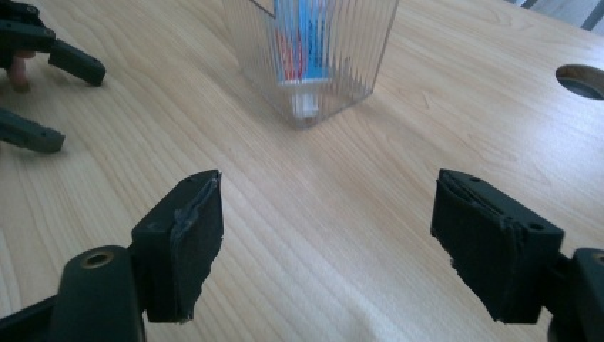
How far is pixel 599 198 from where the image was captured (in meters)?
0.203

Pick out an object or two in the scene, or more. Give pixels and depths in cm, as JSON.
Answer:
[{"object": "tube", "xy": [305, 39], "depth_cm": 18.5}, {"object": "cup", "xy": [314, 64], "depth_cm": 20.0}]

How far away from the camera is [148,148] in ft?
0.774

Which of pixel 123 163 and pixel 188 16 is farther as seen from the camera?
pixel 188 16

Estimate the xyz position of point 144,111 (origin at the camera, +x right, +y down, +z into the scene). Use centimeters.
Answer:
(-13.2, -5.0, 26.0)

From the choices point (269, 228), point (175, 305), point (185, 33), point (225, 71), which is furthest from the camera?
point (185, 33)

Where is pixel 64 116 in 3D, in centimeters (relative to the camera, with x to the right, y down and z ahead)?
(-20.0, -4.6, 25.9)

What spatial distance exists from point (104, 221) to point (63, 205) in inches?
1.40

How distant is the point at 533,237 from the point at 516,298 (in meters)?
0.015

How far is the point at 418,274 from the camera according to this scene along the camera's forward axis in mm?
176

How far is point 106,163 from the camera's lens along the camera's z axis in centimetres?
22.8

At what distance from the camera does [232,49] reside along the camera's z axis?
1.015 ft

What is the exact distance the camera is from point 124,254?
0.210 feet

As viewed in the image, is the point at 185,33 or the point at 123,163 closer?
the point at 123,163

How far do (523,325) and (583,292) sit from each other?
0.447ft

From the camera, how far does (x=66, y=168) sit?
0.226 metres

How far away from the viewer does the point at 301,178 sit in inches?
8.51

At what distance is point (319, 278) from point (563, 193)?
174 mm
